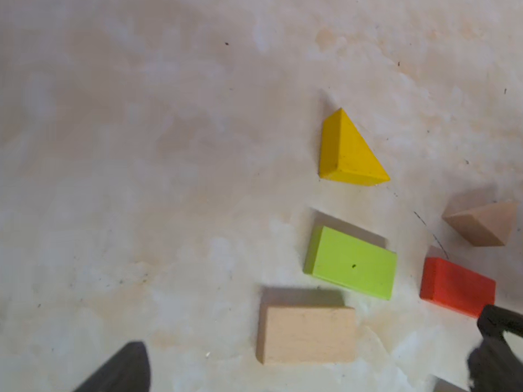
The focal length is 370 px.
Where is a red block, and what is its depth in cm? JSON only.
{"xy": [456, 289], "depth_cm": 27.3}
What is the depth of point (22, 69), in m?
0.203
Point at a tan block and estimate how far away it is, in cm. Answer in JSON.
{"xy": [302, 333], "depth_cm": 22.0}
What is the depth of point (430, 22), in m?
0.346
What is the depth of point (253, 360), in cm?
22.0
